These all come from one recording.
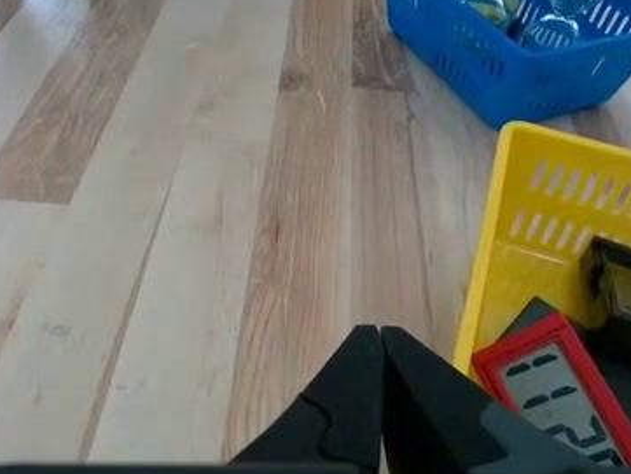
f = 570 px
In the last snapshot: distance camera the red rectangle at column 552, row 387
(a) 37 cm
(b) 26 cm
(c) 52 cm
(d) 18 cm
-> (d) 18 cm
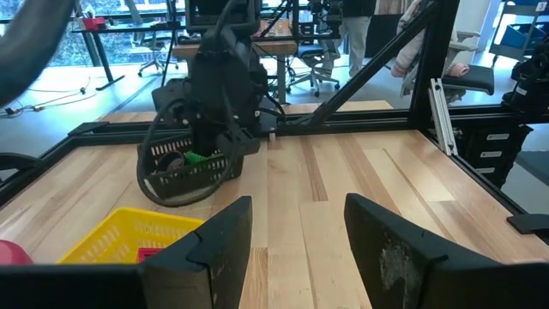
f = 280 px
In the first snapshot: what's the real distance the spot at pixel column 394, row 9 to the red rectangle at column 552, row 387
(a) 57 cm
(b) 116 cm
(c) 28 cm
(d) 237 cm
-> (c) 28 cm
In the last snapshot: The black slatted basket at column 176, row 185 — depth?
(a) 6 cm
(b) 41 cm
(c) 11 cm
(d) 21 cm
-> (b) 41 cm
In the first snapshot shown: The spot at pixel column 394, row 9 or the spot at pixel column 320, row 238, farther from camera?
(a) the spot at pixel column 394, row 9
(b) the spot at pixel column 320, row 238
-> (a) the spot at pixel column 394, row 9
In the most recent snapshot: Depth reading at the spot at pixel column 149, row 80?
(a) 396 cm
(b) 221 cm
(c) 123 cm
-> (a) 396 cm
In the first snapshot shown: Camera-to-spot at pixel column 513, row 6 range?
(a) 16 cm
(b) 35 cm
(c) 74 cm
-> (b) 35 cm
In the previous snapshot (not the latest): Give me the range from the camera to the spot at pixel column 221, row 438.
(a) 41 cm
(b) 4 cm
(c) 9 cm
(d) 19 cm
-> (d) 19 cm
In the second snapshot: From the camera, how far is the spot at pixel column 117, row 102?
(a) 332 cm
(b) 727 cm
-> (a) 332 cm
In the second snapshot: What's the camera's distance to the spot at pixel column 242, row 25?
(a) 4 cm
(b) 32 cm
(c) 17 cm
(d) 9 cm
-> (b) 32 cm
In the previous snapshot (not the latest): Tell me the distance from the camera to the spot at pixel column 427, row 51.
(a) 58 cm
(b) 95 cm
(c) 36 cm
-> (c) 36 cm
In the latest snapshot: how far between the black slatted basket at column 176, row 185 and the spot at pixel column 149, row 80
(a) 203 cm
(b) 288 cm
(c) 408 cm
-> (c) 408 cm
